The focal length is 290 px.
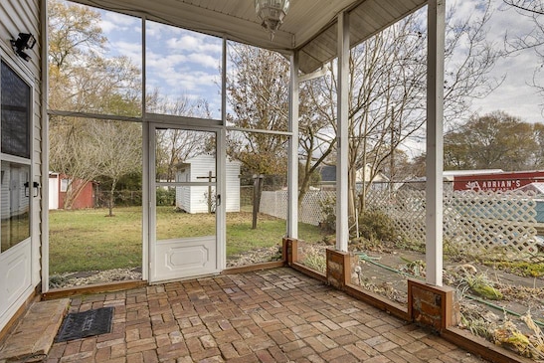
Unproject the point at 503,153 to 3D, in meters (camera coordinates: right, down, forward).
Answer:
(2.94, -0.35, 3.59)

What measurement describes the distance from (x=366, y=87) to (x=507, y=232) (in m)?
3.19

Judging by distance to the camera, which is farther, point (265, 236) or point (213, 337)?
point (265, 236)

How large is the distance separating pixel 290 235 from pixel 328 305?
5.29ft

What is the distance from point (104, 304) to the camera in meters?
2.98

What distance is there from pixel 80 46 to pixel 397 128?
193 inches

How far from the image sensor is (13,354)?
6.54 ft

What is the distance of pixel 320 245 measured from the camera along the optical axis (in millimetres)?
5380

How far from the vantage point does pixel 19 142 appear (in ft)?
8.48

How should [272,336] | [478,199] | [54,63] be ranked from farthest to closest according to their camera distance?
[478,199] → [54,63] → [272,336]

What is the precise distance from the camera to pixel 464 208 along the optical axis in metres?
4.35

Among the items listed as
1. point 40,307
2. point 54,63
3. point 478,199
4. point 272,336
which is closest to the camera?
point 272,336

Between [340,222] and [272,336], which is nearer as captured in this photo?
[272,336]

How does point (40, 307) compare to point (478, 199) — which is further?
point (478, 199)

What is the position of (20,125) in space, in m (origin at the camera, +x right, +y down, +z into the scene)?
(-2.21, -0.49, 2.60)

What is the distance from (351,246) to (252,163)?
2357mm

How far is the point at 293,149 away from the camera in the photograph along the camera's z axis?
4432 mm

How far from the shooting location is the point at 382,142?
17.8 feet

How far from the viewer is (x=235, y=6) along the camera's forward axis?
12.4 feet

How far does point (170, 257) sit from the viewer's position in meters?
3.68

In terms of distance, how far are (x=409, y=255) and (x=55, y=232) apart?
5.50 m

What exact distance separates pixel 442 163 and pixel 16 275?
147 inches

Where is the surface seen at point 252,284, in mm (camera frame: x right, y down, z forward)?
(-242, 1287, 3554)
